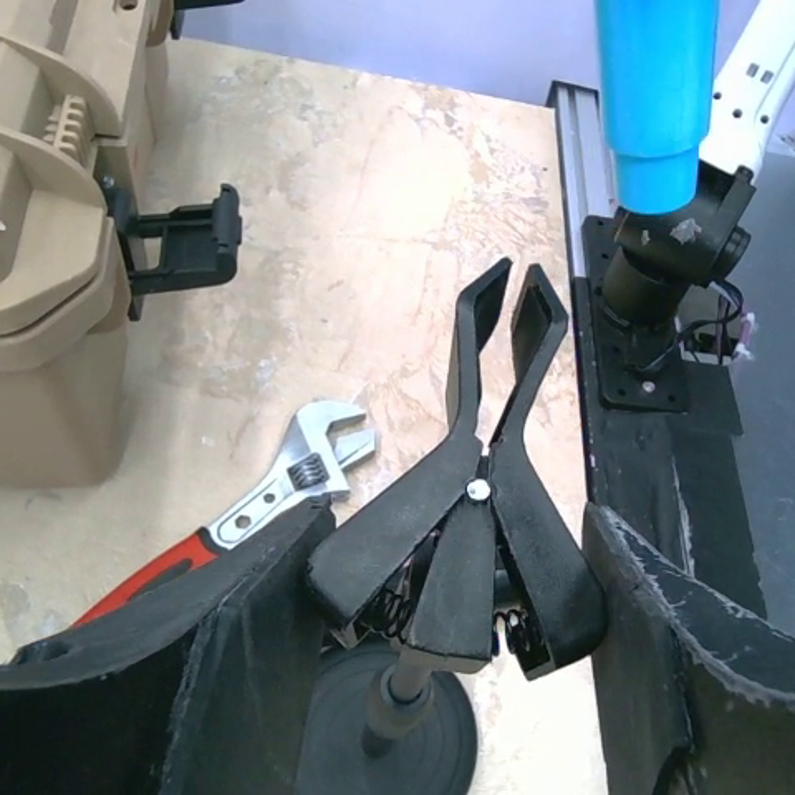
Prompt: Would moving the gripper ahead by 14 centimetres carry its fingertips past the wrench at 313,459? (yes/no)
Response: no

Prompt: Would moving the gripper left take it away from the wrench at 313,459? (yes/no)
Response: no

